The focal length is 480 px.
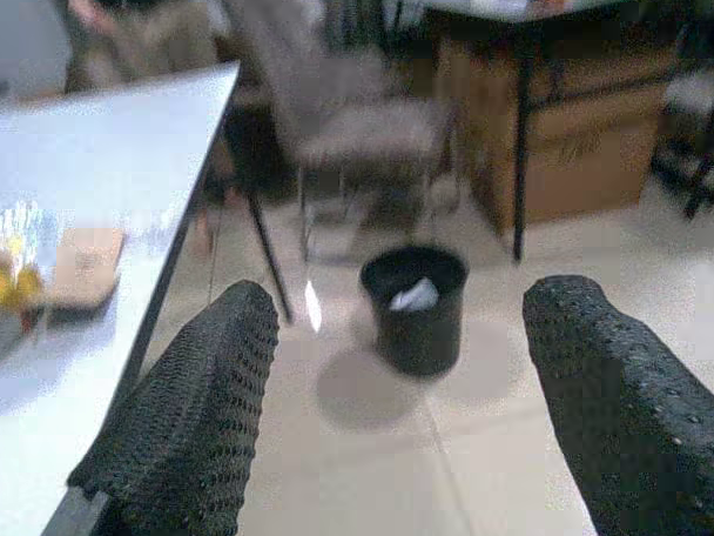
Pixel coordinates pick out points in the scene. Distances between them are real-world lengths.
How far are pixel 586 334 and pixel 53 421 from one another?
342 millimetres

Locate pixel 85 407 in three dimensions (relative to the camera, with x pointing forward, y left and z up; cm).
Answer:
(31.6, 17.9, -9.2)

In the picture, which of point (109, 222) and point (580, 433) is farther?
point (109, 222)

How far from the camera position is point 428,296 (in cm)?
118.4

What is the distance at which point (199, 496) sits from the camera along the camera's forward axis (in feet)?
0.21

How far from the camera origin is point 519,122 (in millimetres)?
1176

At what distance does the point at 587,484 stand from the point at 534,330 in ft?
0.10

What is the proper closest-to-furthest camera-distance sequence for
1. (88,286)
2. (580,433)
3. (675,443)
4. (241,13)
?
(675,443)
(580,433)
(88,286)
(241,13)

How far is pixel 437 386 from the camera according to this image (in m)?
1.10

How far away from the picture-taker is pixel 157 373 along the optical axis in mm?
68

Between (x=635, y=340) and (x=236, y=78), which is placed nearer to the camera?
(x=635, y=340)

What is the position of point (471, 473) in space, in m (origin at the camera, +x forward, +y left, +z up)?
(0.933, -0.224, -0.401)

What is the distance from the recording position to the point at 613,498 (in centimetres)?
6.9

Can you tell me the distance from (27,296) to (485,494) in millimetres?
828

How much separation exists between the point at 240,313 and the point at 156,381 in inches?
0.77

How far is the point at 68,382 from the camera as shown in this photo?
0.34 metres

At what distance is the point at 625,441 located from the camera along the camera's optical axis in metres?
0.07

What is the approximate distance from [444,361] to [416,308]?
209mm

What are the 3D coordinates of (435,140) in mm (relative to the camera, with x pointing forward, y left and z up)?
(1247, -204, 332)

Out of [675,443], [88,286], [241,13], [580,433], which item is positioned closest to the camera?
[675,443]

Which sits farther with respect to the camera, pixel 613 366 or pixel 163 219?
pixel 163 219

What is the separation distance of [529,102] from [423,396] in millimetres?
742

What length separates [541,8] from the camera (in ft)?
3.29
